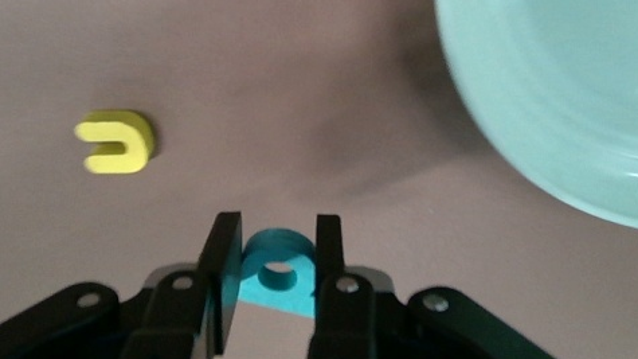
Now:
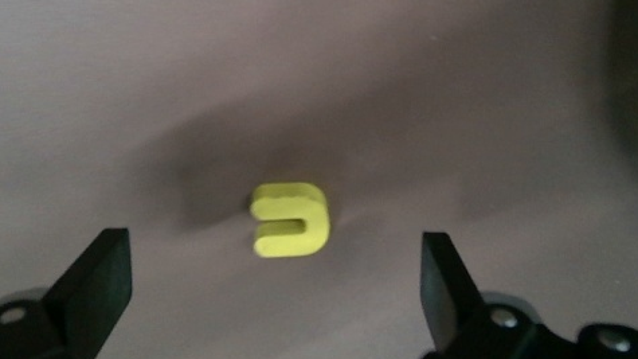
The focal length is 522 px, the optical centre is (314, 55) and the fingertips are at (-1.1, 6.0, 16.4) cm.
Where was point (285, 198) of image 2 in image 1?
[105, 123]
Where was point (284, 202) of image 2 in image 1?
[104, 126]
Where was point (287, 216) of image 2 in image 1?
[108, 139]
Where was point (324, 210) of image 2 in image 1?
[140, 135]
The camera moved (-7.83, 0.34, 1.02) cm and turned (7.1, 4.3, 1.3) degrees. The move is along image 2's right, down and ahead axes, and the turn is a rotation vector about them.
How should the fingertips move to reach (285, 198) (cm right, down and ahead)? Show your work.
In image 1: (105, 123)
Lens distortion: small
With the camera's turn undone = (105, 123) rotated by (-7.1, -4.3, -1.3) degrees = (54, 199)
Shift in x = 54 − 285 = -231 px
Pixels from centre = 54 − 314 = -260 px
Depth = (focal length × move right − pixels from centre × move ahead) / shift = (522 × (-7.83) − (-260) × 1.02) / (-231) = (-4087.26 − (-265.2)) / (-231) = -3822.06 / (-231) = 16.5 cm
Right of the camera = (x − centre x) × depth / focal length = (285 − 314) × 16.5 / 522 = -0.9 cm
Down from the camera = (y − centre y) × depth / focal length = (198 − 55) × 16.5 / 522 = 4.5 cm
Offset = (right, down, depth) − fingertips = (-0.9, 4.5, 16.5) − (-1.1, 6.0, 16.4) = (0.2, -1.5, 0.1) cm
Would closing now pinch that exact spot? maybe
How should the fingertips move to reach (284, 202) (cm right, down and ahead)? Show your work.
In image 1: (104, 126)
Lens distortion: small
With the camera's turn undone = (104, 126) rotated by (-7.1, -4.3, -1.3) degrees = (53, 203)
Shift in x = 53 − 284 = -231 px
Pixels from centre = 53 − 314 = -261 px
Depth = (focal length × move right − pixels from centre × move ahead) / shift = (522 × (-7.83) − (-261) × 1.02) / (-231) = (-4087.26 − (-266.22)) / (-231) = -3821.04 / (-231) = 16.5 cm
Right of the camera = (x − centre x) × depth / focal length = (284 − 314) × 16.5 / 522 = -0.9 cm
Down from the camera = (y − centre y) × depth / focal length = (202 − 55) × 16.5 / 522 = 4.6 cm
Offset = (right, down, depth) − fingertips = (-0.9, 4.6, 16.5) − (-1.1, 6.0, 16.4) = (0.2, -1.4, 0.1) cm
Would closing now pinch that exact spot? maybe
